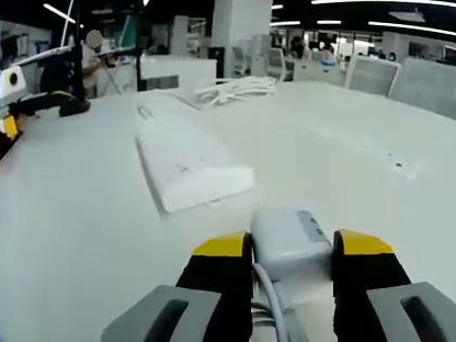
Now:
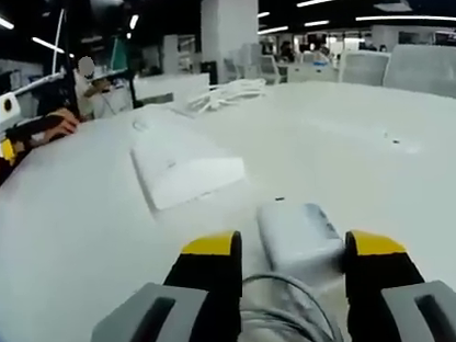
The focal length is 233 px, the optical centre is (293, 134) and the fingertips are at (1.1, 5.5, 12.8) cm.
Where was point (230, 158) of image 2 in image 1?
[241, 167]
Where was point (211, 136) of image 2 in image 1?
[218, 134]
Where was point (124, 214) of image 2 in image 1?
[130, 210]
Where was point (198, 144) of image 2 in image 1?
[208, 144]
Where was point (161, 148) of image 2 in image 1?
[169, 142]
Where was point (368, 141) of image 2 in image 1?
[371, 157]
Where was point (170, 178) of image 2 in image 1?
[181, 182]
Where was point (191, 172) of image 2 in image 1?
[203, 179]
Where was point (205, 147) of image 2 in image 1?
[215, 149]
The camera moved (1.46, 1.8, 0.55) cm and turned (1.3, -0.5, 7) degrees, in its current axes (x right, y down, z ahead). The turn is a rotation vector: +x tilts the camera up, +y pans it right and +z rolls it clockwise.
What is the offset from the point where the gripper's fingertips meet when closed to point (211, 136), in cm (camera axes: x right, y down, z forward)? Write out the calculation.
Same point in image 1: (218, 134)
Lens distortion: small
Without the rotation = (218, 134) rotated by (-1.3, 0.5, -7) degrees = (221, 148)
Parallax in y = 148 - 136 = 12 px
Pixels from centre = 148 - 134 = 14 px
Depth = (focal length * move down - pixels from centre * move ahead) / parallax = (233 * 1.8 - 14 * 0.55) / 12 = (419.4 - 7.7) / 12 = 411.7 / 12 = 34.3 cm
Right of the camera ≈ -12.7 cm
Down from the camera ≈ 0.3 cm
Offset = (right, down, depth) - fingertips = (-12.7, 0.3, 34.3) - (1.1, 5.5, 12.8) = (-13.8, -5.2, 21.5) cm
Between the fingers? no
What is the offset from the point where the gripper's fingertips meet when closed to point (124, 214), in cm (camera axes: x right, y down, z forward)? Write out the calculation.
Same point in image 1: (130, 210)
Lens distortion: too large to triangulate
Depth by eye ≈ 15.5 cm
Right of the camera ≈ -14.8 cm
Down from the camera ≈ 7.0 cm
Offset = (right, down, depth) - fingertips = (-14.8, 7.0, 15.5) - (1.1, 5.5, 12.8) = (-15.9, 1.5, 2.7) cm
Between the fingers? no
